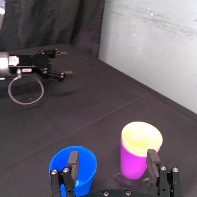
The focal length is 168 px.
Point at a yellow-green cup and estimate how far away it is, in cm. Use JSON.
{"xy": [141, 137], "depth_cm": 27.0}
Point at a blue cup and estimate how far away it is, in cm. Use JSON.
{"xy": [87, 167], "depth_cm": 26.6}
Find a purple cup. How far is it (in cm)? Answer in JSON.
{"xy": [132, 163], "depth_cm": 26.9}
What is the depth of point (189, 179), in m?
0.313
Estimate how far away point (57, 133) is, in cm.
38.4
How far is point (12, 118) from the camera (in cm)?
41.2
